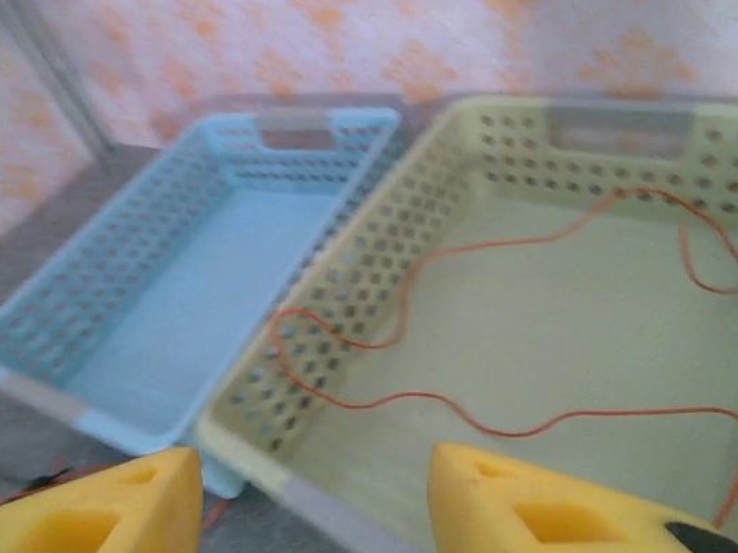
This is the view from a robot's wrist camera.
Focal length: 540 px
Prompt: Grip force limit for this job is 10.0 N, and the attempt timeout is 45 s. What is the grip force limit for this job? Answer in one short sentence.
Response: The grip force limit is 10.0 N.

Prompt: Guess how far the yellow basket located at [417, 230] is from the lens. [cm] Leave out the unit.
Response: 36.8

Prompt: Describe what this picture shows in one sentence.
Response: Two plastic baskets, one light blue and one pale yellow-green, sit side by side on a grey surface, with a long thin orange-red cord lying in and over the edge of the yellow-green one and yellow gripper fingers in front.

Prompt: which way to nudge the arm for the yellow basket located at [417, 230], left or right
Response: right

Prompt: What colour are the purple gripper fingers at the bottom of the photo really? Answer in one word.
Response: Yellow

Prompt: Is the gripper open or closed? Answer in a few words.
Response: Open, fingers spread apart

